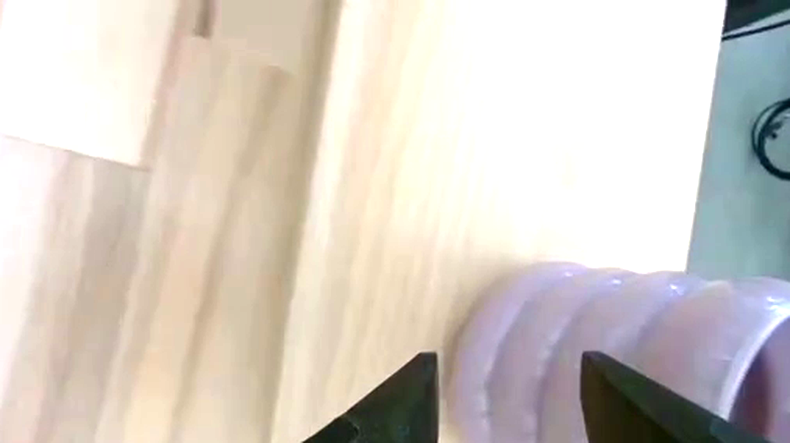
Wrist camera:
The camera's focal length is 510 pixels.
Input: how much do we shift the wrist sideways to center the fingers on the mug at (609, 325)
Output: Looks like 32 millimetres right.
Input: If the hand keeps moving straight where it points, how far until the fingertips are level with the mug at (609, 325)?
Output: Roughly 44 millimetres.
